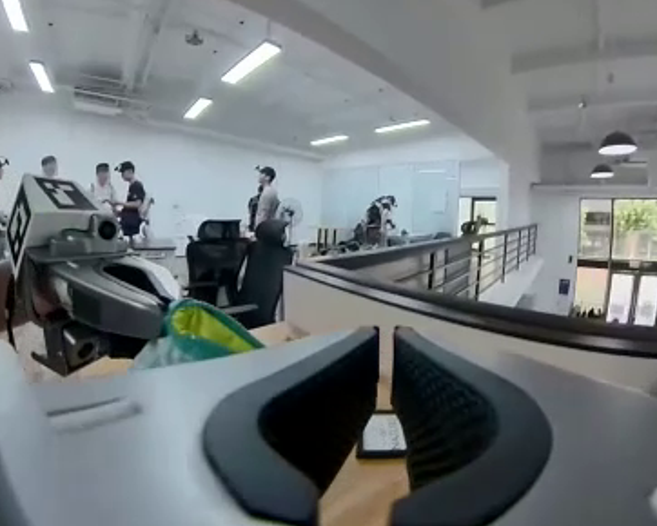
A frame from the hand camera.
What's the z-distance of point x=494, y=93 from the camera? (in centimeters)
262.0

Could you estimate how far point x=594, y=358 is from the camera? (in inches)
16.8

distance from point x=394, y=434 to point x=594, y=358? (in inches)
19.0

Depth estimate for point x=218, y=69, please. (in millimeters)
4214

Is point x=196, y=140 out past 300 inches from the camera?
No

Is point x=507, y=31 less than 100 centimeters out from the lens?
No

